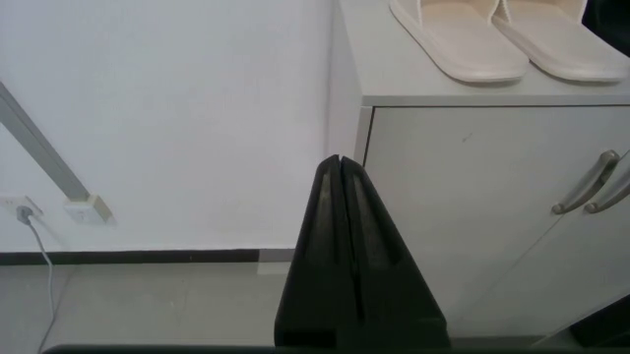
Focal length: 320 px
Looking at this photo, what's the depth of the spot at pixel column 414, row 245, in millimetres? 376 millimetres
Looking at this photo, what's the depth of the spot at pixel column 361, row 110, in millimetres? 231 millimetres
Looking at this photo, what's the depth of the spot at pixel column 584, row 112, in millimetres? 247 millimetres
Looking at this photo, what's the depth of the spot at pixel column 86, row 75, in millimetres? 489 millimetres
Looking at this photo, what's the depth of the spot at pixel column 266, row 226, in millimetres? 783 millimetres
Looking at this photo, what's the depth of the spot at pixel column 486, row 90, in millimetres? 233 millimetres
